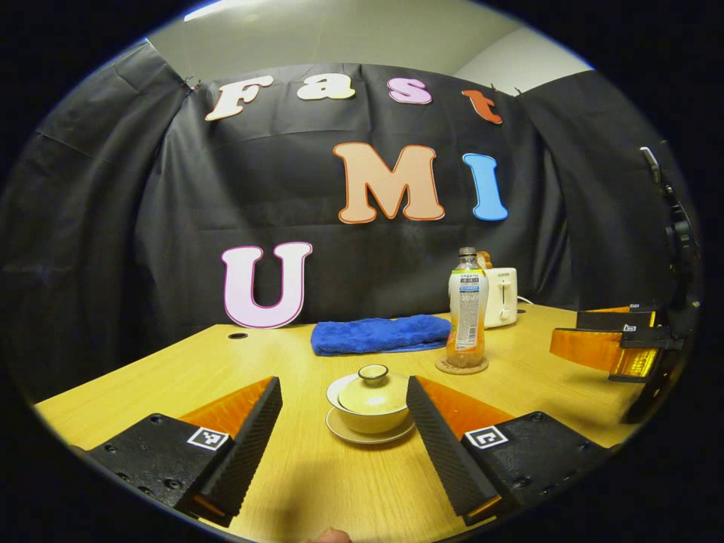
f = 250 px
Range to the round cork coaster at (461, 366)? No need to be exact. Somewhere near 32 cm.
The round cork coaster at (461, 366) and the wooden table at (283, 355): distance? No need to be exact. About 33 cm, straight-line.
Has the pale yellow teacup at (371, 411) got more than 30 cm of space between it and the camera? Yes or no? no
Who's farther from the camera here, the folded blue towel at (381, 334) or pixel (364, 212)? Pixel (364, 212), by depth.
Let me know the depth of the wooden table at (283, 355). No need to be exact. 43 cm or so.
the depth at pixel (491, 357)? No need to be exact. Its depth is about 35 cm.
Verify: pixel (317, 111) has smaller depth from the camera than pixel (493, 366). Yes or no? no
